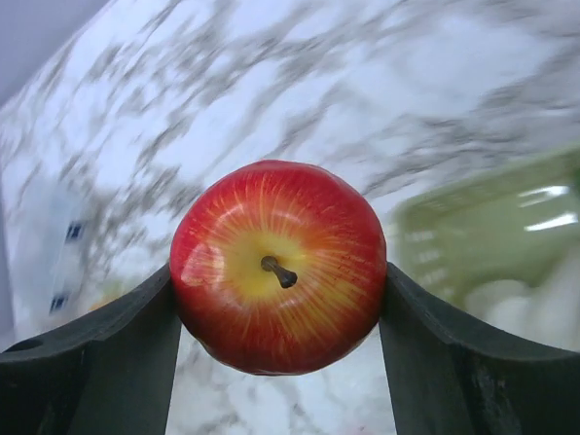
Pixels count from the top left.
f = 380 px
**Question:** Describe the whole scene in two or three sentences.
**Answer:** A red and yellow apple with a short dark stem is held between the black fingers of a gripper. Behind it is a blurry white and grey marble-patterned surface. A green tray with pale objects in it is on the right, and a pale translucent item is on the left.

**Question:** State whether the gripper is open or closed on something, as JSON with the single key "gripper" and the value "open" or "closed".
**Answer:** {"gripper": "closed"}

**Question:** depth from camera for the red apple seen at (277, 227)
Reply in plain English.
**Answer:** Approximately 11.4 cm.

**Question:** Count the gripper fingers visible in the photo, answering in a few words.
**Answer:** Two fingers

